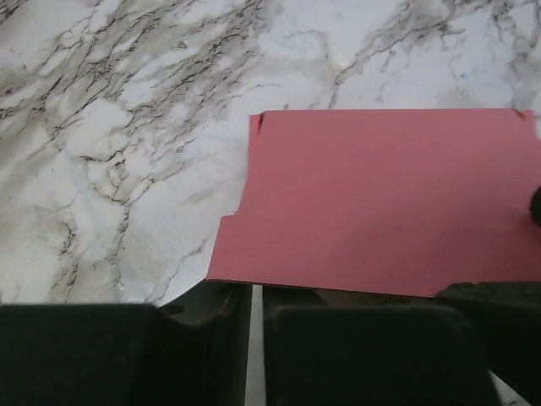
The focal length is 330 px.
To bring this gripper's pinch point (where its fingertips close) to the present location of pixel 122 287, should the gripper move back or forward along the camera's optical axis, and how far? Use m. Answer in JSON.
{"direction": "forward", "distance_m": 0.031}

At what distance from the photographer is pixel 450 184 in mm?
113

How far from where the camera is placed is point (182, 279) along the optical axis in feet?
0.58

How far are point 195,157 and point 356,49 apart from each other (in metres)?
0.12

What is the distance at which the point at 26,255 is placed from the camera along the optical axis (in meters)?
0.19

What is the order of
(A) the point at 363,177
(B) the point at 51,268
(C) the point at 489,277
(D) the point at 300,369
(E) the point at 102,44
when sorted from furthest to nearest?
(E) the point at 102,44
(B) the point at 51,268
(A) the point at 363,177
(C) the point at 489,277
(D) the point at 300,369

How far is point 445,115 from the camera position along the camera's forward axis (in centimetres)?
14.6

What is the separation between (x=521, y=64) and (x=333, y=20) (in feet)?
0.36

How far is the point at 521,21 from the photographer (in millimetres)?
189

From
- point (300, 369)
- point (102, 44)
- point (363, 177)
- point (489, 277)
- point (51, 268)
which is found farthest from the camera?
point (102, 44)

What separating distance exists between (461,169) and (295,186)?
0.198ft

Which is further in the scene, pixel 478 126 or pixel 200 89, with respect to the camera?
pixel 200 89

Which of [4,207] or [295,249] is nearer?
[295,249]

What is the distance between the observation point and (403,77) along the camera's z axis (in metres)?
0.19

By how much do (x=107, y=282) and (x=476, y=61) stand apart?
24.2cm

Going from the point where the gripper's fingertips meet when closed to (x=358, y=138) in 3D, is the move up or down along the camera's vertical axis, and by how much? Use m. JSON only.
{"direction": "up", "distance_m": 0.048}

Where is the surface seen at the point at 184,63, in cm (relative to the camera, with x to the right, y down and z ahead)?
(-5.5, -8.9, 20.5)

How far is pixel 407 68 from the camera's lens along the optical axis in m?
0.19

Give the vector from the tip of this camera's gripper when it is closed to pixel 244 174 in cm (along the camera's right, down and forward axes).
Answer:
(-0.9, -3.7, 3.7)

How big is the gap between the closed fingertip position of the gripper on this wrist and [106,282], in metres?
0.10

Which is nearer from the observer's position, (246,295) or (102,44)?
(246,295)

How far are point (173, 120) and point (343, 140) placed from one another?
109mm

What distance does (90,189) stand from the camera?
0.19 metres

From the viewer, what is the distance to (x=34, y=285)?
0.18 meters

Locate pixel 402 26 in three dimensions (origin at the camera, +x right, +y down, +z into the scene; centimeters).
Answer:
(7.8, -10.8, 19.6)

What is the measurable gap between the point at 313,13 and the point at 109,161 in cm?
15.3

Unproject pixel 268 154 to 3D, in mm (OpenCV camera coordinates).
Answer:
(-2, -22, 136)
